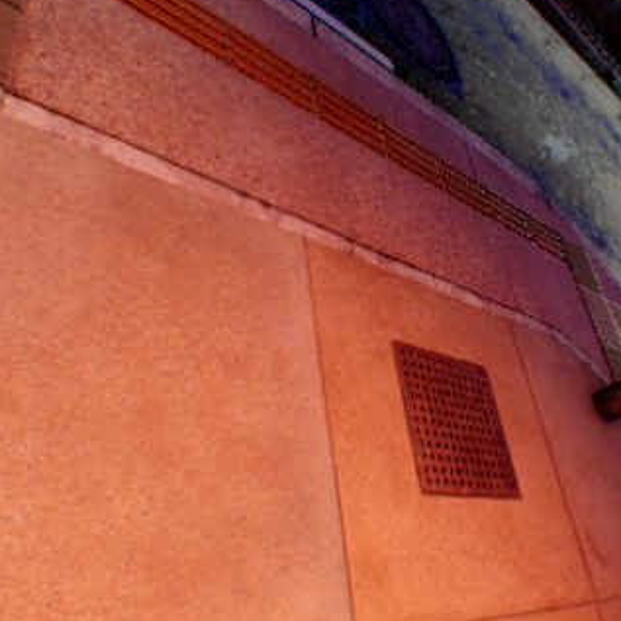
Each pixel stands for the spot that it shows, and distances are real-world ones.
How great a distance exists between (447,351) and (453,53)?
4.07 meters

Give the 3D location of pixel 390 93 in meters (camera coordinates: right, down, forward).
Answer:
(0.53, -1.39, 3.91)

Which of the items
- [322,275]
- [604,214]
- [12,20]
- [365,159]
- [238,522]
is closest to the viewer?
[238,522]

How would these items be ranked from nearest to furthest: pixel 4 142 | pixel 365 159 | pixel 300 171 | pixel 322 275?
1. pixel 4 142
2. pixel 322 275
3. pixel 300 171
4. pixel 365 159

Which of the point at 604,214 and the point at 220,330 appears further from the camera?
the point at 604,214

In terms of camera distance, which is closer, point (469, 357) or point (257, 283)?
point (257, 283)

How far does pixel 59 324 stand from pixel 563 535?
2321 millimetres

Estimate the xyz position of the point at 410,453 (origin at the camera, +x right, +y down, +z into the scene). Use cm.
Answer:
(40, 55, 242)

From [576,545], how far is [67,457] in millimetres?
2316

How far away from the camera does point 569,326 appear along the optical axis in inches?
159

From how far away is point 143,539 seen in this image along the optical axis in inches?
65.9

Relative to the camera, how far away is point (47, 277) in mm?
1858

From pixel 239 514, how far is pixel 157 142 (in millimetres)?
1322

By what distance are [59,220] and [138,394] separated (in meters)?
0.56

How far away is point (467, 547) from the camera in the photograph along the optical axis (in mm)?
2372

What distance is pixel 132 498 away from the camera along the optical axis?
1707 mm

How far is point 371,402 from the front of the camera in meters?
2.42

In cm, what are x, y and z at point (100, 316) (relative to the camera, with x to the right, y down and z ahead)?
(-55, 1, 190)

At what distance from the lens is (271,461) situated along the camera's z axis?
2012mm

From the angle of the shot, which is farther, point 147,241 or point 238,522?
point 147,241

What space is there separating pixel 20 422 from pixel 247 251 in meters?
0.99

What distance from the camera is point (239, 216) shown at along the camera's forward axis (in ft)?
8.06

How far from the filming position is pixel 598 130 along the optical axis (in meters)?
9.02
